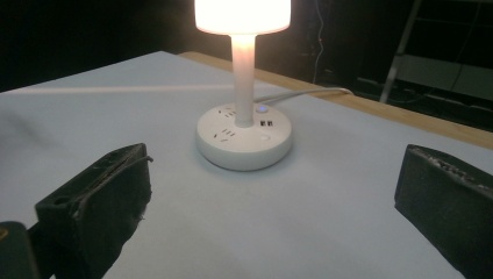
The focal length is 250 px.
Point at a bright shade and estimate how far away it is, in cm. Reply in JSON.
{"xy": [224, 16], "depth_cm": 21.2}
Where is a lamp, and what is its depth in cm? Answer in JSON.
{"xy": [243, 128], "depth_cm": 29.7}
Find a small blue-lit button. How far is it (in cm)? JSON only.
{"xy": [262, 108], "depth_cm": 33.3}
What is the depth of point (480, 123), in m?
1.600
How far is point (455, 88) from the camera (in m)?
1.430
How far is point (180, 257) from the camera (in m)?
0.198
